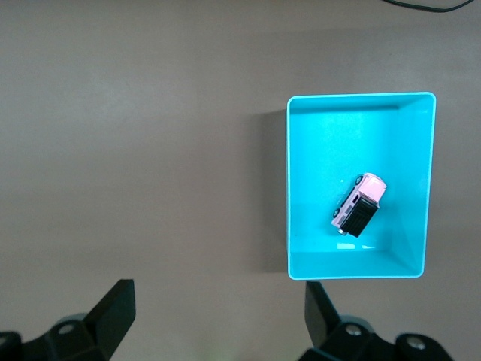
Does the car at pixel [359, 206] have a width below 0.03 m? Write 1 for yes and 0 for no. 0
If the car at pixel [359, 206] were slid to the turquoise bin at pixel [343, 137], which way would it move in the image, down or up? up
